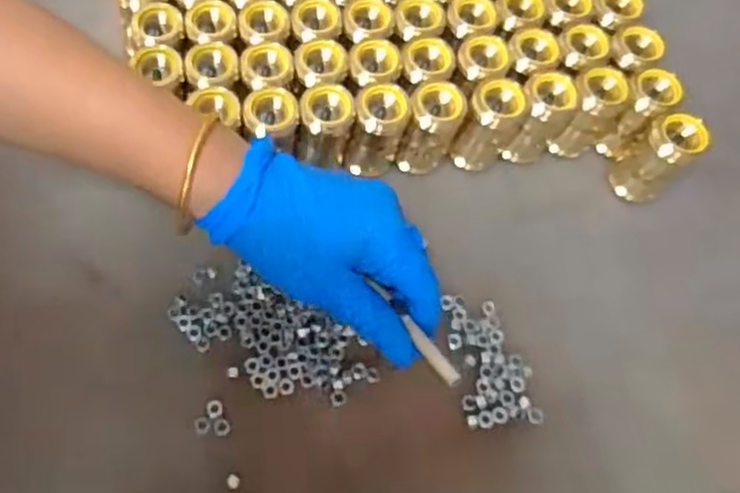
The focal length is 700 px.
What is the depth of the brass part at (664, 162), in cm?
42.8
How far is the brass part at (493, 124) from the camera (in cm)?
43.4
